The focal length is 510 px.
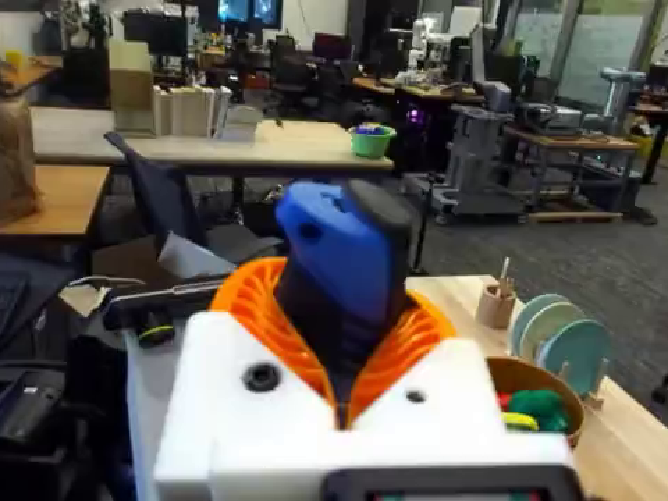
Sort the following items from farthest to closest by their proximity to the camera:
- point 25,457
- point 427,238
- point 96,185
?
point 427,238
point 96,185
point 25,457

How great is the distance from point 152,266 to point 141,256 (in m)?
0.035

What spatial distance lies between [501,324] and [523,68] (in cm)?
465.2

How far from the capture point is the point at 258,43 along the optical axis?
19.150 ft

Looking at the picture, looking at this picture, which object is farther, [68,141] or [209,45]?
[209,45]

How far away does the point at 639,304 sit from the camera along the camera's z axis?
314.4 cm

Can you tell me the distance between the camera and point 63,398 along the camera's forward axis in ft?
1.086

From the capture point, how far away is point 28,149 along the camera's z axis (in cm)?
129.6

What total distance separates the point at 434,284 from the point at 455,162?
3710 millimetres

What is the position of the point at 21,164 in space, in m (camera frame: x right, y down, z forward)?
(-0.785, -0.216, 1.276)

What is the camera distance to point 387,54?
5.404m

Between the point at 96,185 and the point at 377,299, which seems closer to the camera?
the point at 377,299

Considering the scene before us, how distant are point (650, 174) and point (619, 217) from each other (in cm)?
157.6

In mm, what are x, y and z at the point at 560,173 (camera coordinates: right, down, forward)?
(2330, -798, 5230)

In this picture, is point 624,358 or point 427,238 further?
point 427,238

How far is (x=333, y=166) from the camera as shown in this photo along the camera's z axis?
2278 millimetres

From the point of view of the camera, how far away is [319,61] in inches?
211.35

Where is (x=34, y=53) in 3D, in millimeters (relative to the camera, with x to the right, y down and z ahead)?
(-3276, -2156, 5525)

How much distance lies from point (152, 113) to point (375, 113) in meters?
2.885

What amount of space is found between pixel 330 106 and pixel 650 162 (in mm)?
3677

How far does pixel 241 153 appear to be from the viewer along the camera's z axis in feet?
7.423

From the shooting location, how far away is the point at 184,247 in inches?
44.05

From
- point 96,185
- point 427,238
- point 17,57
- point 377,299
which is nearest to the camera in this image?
point 377,299
